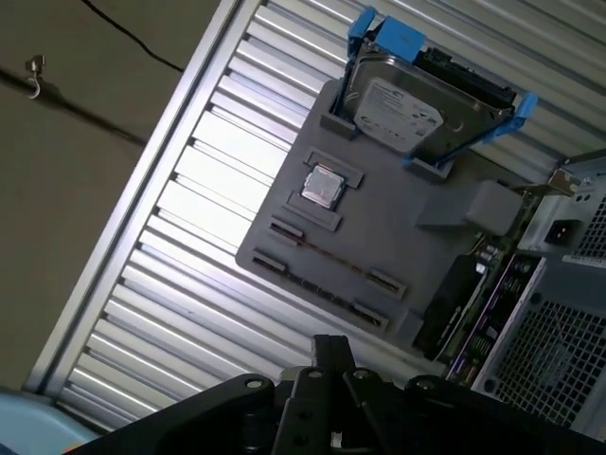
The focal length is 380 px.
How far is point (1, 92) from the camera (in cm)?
115.9
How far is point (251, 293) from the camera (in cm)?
37.9
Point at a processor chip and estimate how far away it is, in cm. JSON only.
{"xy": [323, 187], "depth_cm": 35.9}
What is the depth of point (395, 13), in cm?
37.6
